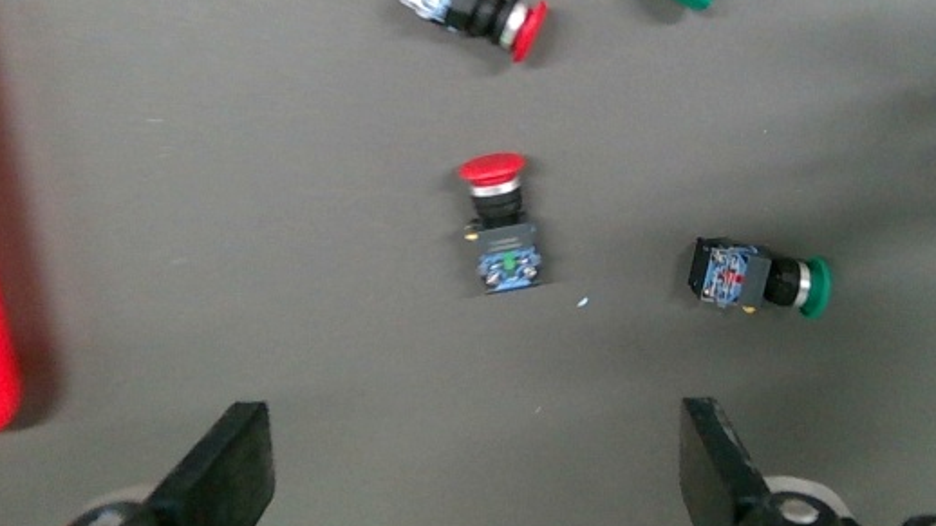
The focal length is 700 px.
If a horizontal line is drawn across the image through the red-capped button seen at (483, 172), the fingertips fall below it.
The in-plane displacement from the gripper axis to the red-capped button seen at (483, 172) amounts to 12 mm to the left and 46 mm up.
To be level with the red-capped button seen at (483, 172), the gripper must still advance 243 mm.
